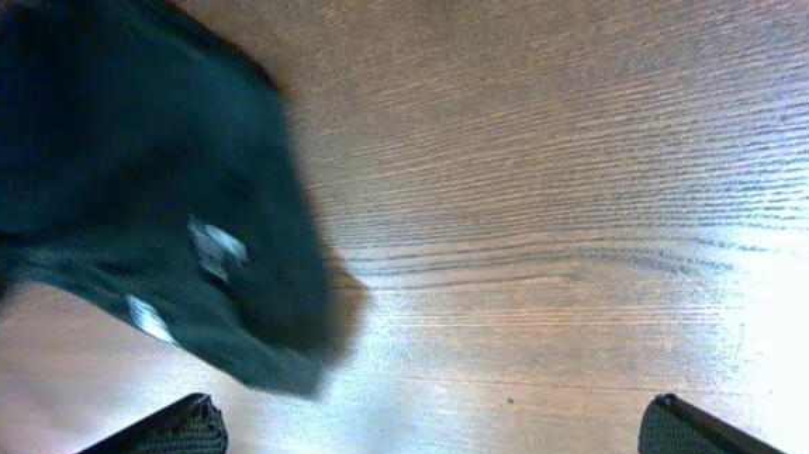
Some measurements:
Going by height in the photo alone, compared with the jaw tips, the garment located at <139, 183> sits higher.
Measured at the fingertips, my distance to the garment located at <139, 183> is 26.5 centimeters.
